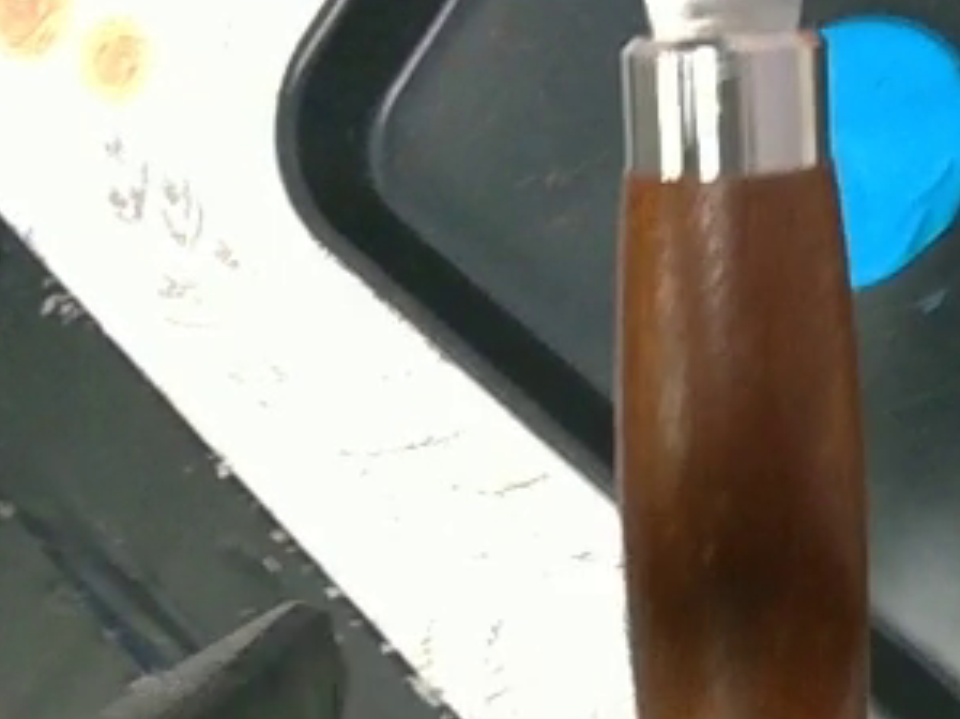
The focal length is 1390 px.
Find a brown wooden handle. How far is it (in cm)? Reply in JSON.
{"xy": [743, 479], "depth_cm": 12.8}
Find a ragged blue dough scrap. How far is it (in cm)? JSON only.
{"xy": [894, 69], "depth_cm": 32.3}
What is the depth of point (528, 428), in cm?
33.5
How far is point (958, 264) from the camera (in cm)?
32.3
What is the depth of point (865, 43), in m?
0.325
